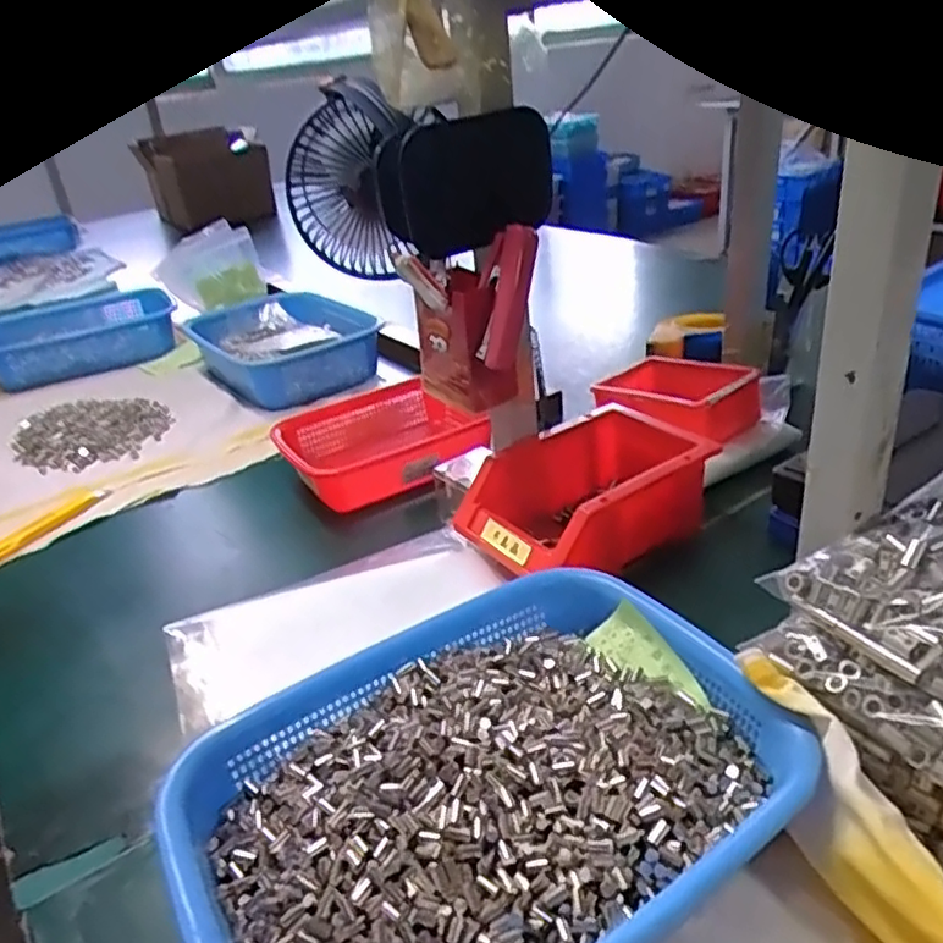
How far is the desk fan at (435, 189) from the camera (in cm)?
59.3
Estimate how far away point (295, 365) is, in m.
1.029
